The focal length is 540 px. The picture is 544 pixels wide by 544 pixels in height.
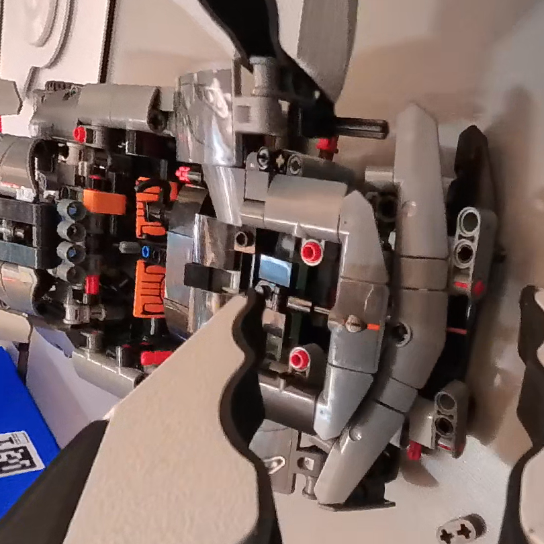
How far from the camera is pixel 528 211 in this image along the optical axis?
14.2 cm

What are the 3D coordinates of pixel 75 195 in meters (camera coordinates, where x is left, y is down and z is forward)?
(0.068, -0.025, 0.226)

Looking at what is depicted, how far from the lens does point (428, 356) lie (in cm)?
13.6

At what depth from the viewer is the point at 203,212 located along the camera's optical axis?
0.623 ft

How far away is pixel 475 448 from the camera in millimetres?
151

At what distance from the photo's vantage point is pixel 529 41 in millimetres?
145

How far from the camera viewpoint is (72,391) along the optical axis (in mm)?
398

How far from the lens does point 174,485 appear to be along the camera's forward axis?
7.9 centimetres

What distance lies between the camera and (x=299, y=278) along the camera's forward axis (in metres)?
0.16

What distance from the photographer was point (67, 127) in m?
0.25
